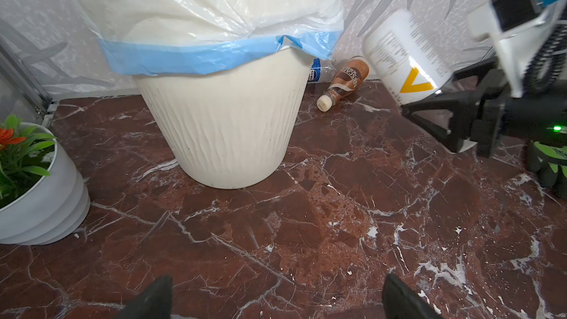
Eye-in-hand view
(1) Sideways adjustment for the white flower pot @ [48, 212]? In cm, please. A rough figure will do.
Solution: 27 centimeters left, roughly.
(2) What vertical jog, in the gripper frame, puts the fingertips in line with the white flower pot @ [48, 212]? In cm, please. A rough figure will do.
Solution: It's 9 centimeters down in the gripper's frame.
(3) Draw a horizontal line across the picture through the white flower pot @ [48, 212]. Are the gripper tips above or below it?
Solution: The gripper tips appear below the white flower pot @ [48, 212] in the picture.
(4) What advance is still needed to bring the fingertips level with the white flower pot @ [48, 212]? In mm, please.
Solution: I'd say 159 millimeters.
